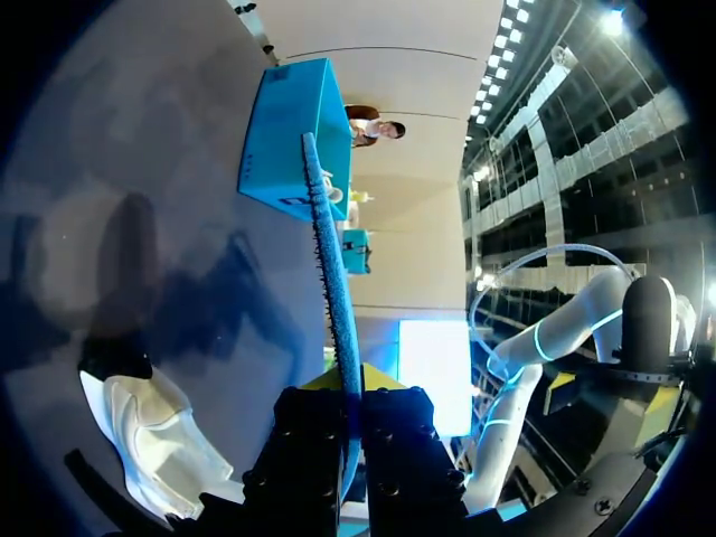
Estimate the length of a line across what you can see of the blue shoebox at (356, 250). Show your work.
Physical span ≈ 32.9 cm
Endpoints: (356, 229), (356, 273)
Apparent span = 273 − 229 = 44 px
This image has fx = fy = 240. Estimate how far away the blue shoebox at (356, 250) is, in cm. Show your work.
Depth = focal length × physical span / apparent span = 240 × 32.9 / 44 = 179.5 cm
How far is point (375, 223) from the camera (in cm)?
252.3
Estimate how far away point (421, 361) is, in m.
1.854
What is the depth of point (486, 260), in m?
6.015
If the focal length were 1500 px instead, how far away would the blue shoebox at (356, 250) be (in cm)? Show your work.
Depth = focal length × physical span / apparent span = 1500 × 32.9 / 44 = 1121.6 cm
